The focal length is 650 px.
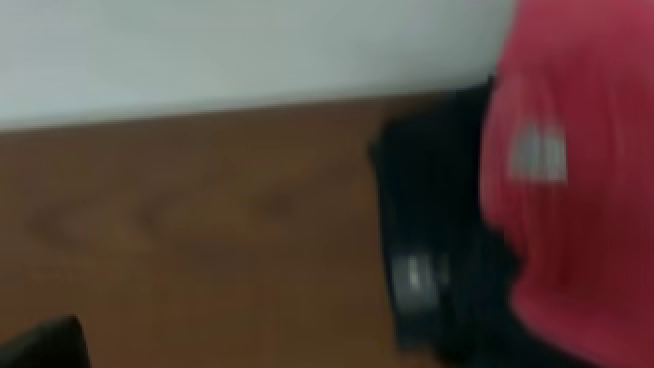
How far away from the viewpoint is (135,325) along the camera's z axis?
510 mm

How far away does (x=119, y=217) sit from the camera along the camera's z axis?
1.855 ft

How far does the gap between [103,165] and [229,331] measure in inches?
8.20

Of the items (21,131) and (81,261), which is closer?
(81,261)

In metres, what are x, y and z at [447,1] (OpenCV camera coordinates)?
(0.091, -0.138, 0.475)

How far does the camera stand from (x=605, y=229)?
35.2cm

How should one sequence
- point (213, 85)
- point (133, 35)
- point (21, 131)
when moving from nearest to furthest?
point (133, 35) → point (213, 85) → point (21, 131)

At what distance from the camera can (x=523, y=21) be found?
0.427m

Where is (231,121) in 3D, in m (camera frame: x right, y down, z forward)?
(-0.084, -0.058, 0.598)

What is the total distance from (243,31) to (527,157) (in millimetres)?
257

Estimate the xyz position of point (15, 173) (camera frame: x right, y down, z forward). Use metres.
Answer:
(-0.276, -0.012, 0.615)

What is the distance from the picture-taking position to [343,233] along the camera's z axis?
0.513 m

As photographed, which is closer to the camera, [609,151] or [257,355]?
[609,151]

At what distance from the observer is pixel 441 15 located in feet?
1.607

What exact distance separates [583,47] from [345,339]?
257 millimetres

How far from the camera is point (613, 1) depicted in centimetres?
39.2

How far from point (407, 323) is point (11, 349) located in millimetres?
358

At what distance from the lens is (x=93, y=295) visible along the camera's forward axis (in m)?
0.532

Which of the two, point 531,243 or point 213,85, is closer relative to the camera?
point 531,243

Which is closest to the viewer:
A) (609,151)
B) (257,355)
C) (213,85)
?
(609,151)

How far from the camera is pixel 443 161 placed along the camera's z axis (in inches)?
17.89

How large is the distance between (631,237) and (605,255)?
1.8cm

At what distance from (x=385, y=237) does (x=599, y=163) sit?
16.1 centimetres
